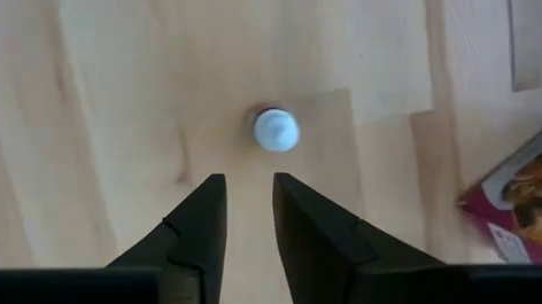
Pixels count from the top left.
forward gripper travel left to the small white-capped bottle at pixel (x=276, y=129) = 2.1 inches
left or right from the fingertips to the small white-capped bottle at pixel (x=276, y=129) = right
